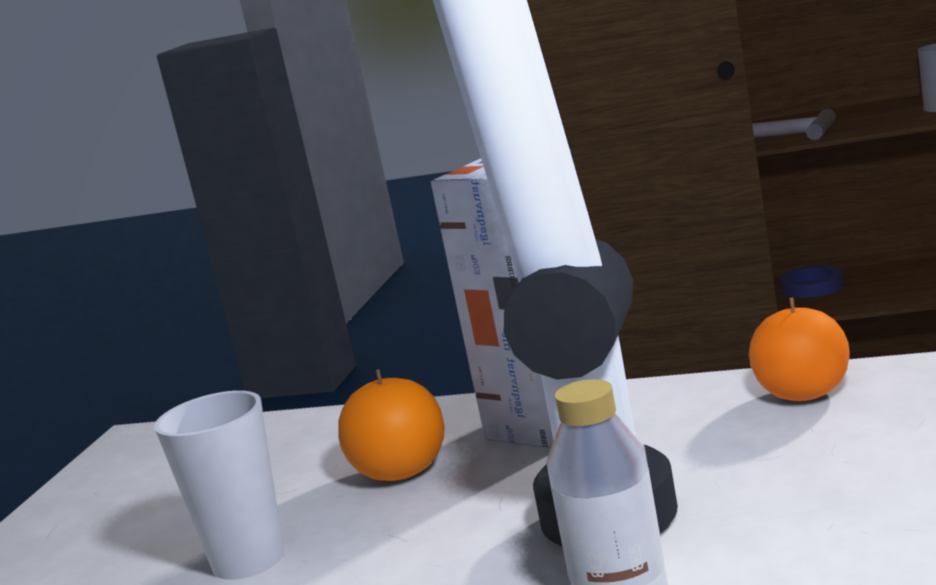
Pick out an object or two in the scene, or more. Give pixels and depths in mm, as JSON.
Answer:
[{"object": "cup", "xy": [225, 480], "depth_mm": 792}]

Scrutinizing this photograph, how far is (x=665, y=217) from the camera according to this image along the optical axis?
2.20 meters

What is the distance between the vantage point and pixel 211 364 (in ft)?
12.08

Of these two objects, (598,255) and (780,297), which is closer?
(598,255)

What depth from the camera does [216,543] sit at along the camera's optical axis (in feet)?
2.66

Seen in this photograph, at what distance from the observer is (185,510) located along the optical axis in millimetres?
934

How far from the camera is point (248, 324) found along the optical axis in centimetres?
325.8

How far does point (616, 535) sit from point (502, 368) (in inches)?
9.99

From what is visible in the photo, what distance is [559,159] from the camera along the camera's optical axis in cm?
71.6

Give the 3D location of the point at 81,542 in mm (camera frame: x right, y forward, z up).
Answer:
(-270, 918, -174)

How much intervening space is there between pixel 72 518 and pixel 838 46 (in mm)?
1760

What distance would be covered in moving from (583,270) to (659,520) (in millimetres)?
156

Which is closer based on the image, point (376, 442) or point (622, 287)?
point (622, 287)

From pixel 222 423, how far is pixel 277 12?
2869 millimetres

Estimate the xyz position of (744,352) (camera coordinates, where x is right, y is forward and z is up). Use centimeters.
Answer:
(47.4, 225.0, -10.3)

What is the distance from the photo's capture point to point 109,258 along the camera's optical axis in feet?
17.36

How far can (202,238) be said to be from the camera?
5313 mm

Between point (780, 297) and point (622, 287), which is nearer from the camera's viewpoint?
point (622, 287)
